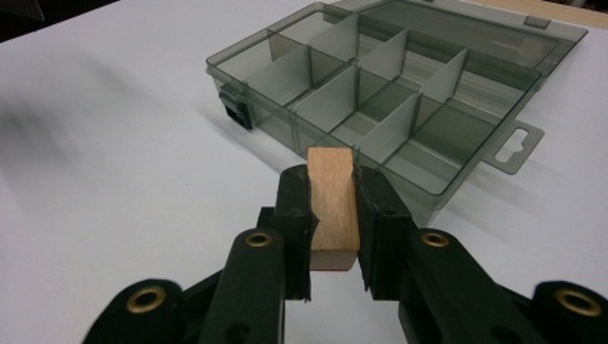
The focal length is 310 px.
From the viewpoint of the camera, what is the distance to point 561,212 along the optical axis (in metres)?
0.177

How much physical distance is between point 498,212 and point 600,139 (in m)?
0.102

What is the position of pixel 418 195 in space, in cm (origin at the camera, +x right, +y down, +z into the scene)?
(5.5, 1.2, 14.9)

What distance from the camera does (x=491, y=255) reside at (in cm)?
16.5

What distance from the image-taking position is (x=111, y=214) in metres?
0.203

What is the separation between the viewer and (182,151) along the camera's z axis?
0.771 feet

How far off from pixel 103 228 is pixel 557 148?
0.988 ft

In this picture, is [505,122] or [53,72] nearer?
[505,122]

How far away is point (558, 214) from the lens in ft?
0.580

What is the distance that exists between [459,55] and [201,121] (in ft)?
0.652

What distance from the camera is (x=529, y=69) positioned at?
0.197 meters

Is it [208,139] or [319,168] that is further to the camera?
[208,139]

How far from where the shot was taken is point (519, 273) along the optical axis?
15.8 centimetres

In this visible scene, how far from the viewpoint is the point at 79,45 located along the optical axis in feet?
1.189

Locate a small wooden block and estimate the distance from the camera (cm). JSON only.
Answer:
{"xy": [330, 205], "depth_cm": 8.2}

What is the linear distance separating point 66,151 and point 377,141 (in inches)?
9.47

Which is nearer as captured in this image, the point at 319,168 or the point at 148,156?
the point at 319,168

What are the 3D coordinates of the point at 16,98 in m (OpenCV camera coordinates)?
(-0.279, -0.071, 0.301)
